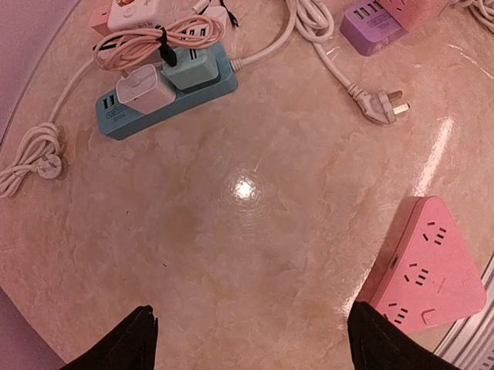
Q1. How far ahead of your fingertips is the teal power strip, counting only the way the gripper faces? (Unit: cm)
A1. 20.4 cm

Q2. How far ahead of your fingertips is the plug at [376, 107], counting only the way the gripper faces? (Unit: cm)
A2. 17.9 cm

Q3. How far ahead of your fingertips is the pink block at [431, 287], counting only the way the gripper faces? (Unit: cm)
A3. 7.7 cm

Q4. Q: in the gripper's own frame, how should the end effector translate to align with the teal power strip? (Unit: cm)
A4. 13.7 cm left, 3.3 cm up

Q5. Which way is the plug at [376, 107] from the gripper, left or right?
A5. right

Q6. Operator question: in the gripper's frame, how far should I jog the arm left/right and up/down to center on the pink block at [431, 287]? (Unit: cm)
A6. 17.0 cm right, 8.8 cm down

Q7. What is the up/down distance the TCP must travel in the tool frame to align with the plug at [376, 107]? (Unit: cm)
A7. 5.1 cm up

